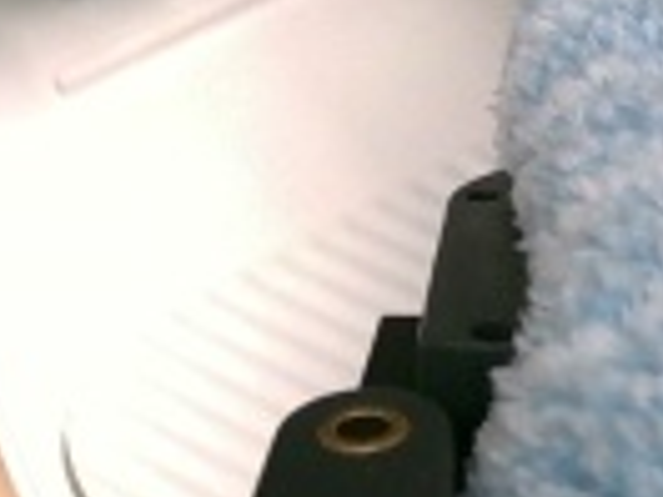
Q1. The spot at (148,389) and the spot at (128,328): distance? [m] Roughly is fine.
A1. 0.01

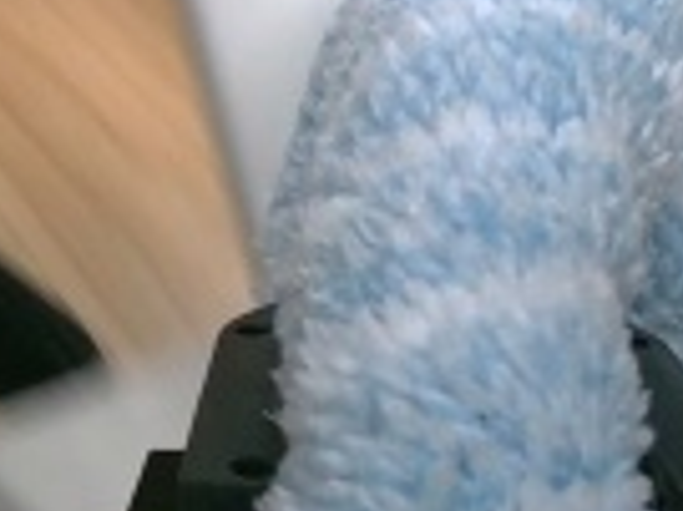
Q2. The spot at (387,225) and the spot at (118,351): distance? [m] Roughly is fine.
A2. 0.14

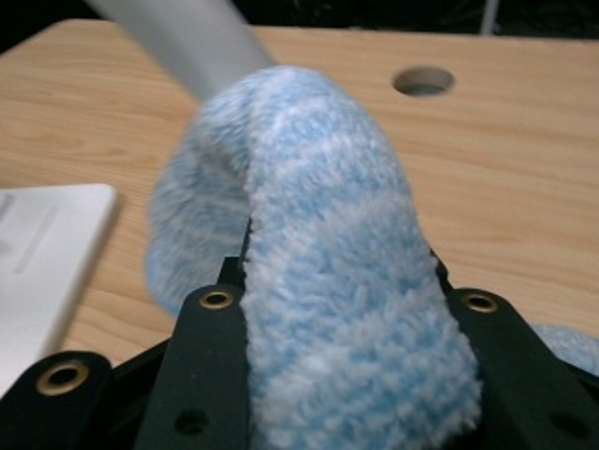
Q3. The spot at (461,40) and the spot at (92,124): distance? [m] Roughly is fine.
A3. 0.35

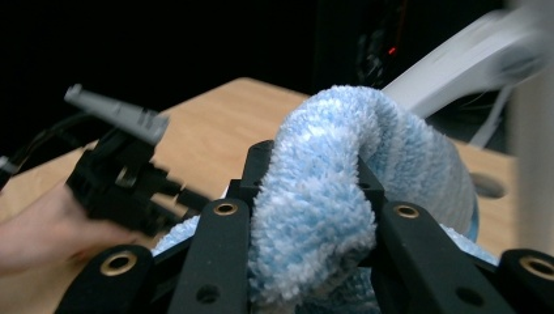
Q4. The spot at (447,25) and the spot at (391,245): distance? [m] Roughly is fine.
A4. 1.75

